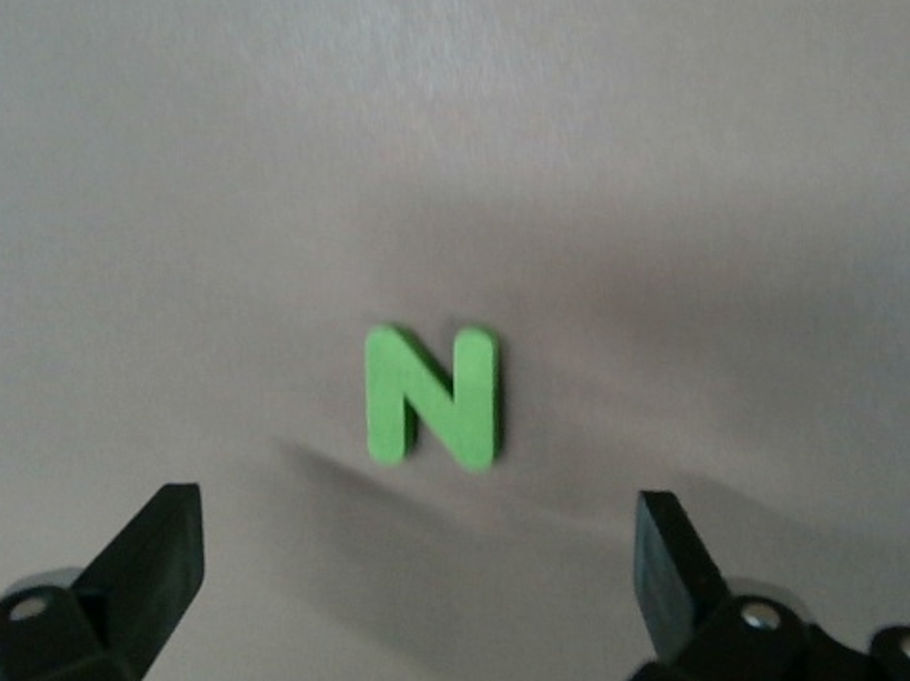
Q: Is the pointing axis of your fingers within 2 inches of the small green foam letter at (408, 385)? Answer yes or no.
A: Yes.
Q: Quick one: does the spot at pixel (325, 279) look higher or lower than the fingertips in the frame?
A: Higher.
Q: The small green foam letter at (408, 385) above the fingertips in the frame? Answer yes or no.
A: Yes.
